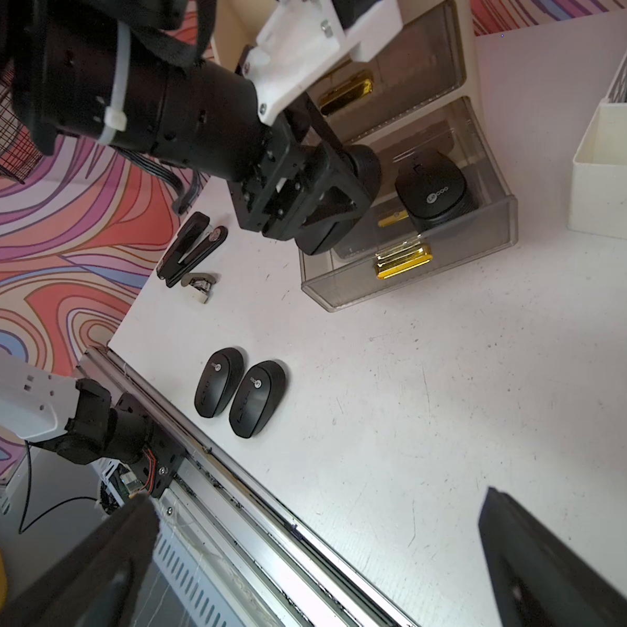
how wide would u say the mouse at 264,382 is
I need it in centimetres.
5.5 centimetres

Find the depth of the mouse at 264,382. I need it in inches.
17.7 inches

